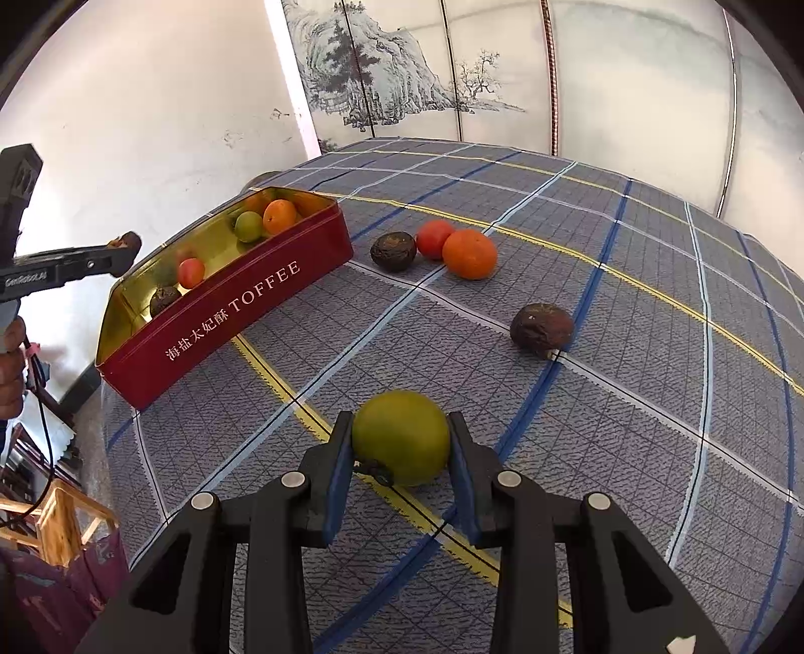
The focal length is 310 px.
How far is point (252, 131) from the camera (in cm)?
130.6
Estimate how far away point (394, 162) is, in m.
0.47
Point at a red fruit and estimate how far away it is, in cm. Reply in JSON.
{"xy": [431, 239], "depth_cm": 21.7}
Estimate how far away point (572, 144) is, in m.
0.61
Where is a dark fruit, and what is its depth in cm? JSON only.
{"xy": [395, 248], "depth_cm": 21.8}
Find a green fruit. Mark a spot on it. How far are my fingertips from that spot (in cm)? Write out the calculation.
Where the fingertips would meet: at (402, 428), depth ≈ 12.9 cm
Green fruit: at (400, 430), depth ≈ 9.8 cm
Ahead = object depth − fingertip depth = 9.8 − 12.9 = -3.1 cm
Right of the fingertips ≈ -0.1 cm
Down from the fingertips ≈ -0.8 cm
Distance = √(ahead² + right² + down²) = √((-3.1)² + (-0.1)² + (-0.8)²) = 3.2 cm
